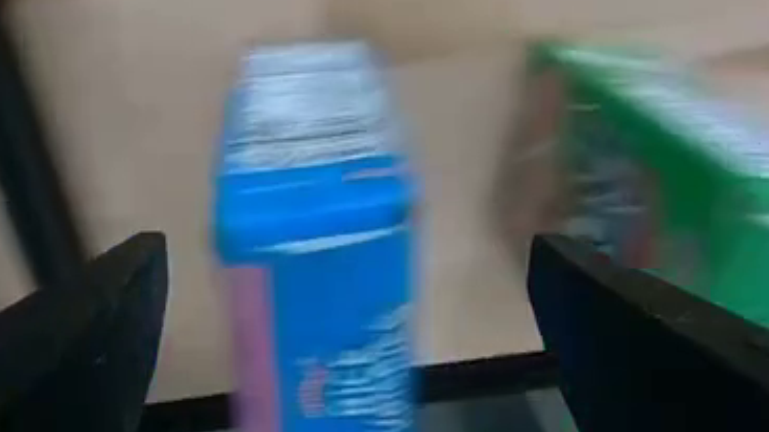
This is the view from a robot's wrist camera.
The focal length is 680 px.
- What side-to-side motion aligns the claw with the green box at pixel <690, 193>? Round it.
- 8 cm right
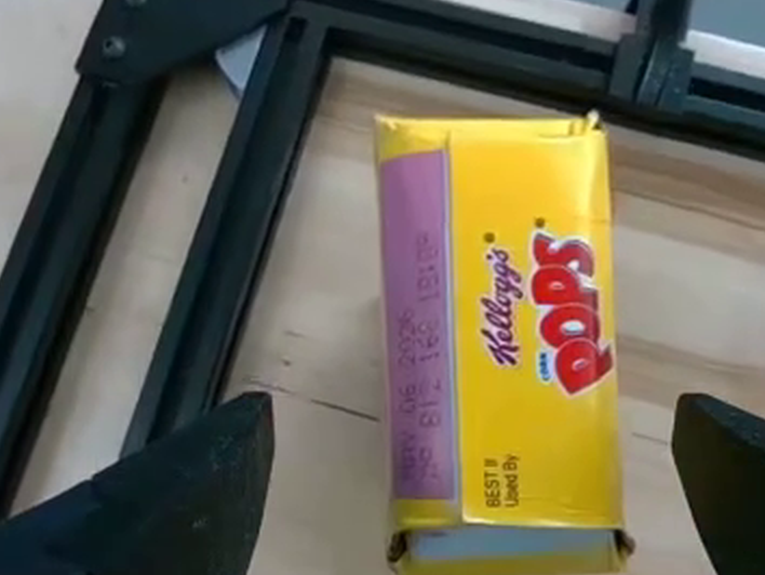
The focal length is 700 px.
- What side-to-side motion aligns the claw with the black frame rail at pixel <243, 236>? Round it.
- 7 cm left
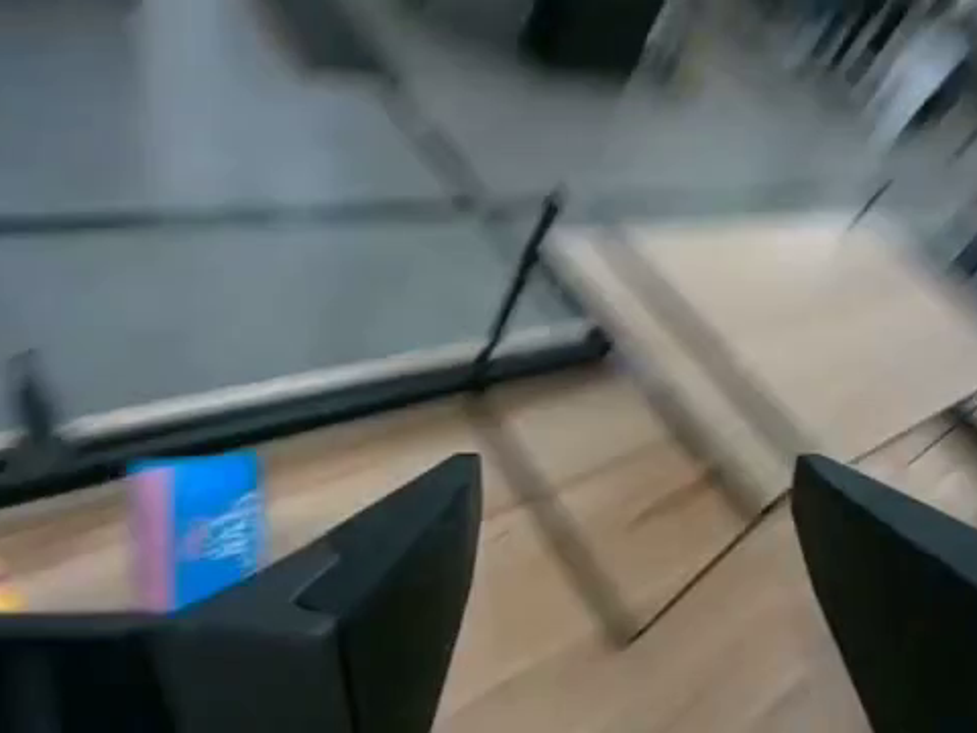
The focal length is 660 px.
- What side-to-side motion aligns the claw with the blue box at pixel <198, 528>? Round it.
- 14 cm left
